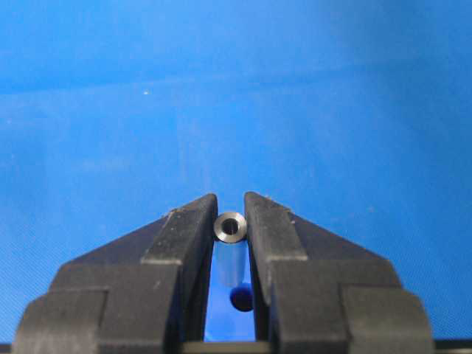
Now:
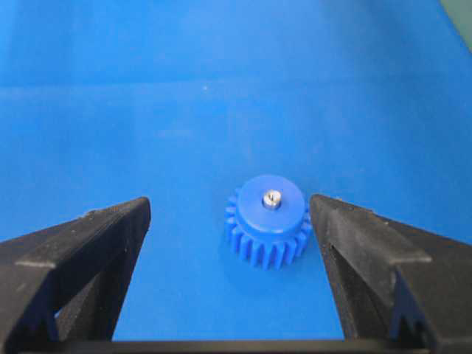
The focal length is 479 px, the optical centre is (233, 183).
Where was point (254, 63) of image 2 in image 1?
[213, 49]
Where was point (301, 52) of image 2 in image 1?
[277, 30]
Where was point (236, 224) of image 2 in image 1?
hidden
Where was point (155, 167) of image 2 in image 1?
[74, 222]
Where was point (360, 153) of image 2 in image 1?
[366, 180]
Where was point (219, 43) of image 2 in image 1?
[164, 22]
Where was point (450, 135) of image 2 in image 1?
out of view
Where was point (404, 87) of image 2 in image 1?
[419, 76]
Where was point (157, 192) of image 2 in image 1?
hidden
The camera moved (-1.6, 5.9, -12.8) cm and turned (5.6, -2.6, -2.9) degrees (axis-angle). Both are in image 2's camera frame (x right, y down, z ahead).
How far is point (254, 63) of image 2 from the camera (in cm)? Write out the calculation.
Match in image 1: (213, 49)
Lens distortion: small
Without the rotation = (213, 49) rotated by (-5.6, 2.6, 2.9) degrees = (240, 98)
Parallax in y = 98 - 63 = 35 px
Pixels from centre = 98 - 183 = -85 px
Depth = (focal length * move down - pixels from centre * move ahead) / parallax = (479 * 5.9 - (-85) * (-12.8)) / 35 = (2826.1 - 1088) / 35 = 1738.1 / 35 = 49.7 cm
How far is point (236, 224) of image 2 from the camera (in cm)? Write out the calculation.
Match in image 1: hidden, so can't triangulate
Estimated depth ≈ 34.5 cm
